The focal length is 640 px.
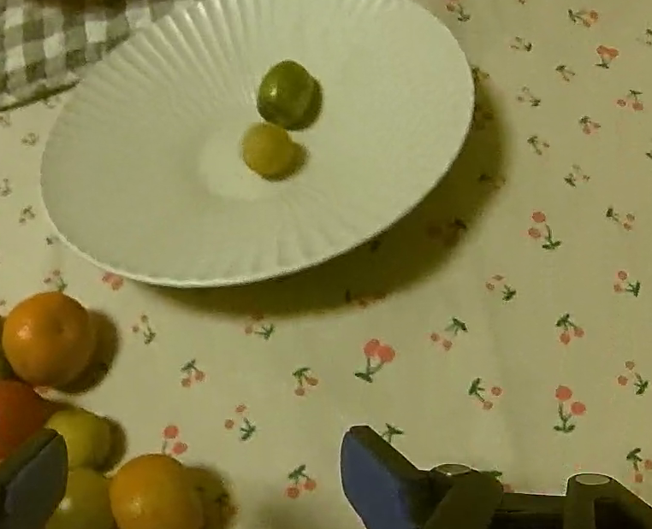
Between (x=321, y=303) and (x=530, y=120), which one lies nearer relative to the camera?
(x=321, y=303)

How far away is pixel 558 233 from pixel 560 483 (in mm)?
107

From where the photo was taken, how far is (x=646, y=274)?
0.243m

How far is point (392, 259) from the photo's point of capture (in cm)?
27.0

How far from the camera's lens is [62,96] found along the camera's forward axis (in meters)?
0.387

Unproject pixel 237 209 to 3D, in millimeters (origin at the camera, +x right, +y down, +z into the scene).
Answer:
(-41, -26, 295)

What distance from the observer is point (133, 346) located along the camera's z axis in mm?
268

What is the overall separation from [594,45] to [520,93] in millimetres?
60

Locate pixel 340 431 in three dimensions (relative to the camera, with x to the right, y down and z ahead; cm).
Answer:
(0.6, 6.1, 22.9)

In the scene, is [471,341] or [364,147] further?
[364,147]

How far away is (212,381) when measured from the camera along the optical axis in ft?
0.823

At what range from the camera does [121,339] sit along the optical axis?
272mm

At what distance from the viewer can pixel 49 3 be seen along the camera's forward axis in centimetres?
38.4

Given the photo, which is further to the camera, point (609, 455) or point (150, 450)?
point (150, 450)

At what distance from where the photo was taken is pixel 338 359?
24.7cm

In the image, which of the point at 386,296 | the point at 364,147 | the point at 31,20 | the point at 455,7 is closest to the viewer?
the point at 386,296

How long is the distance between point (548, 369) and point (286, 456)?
0.104 m

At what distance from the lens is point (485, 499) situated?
88mm

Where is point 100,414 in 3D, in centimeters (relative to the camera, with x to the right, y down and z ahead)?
(-9.4, 6.4, 25.3)

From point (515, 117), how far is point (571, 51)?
0.205 ft

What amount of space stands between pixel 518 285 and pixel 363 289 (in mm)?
65

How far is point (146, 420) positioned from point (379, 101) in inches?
7.25

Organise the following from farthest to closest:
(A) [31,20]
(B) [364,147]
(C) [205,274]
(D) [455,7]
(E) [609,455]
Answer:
(A) [31,20]
(D) [455,7]
(B) [364,147]
(C) [205,274]
(E) [609,455]
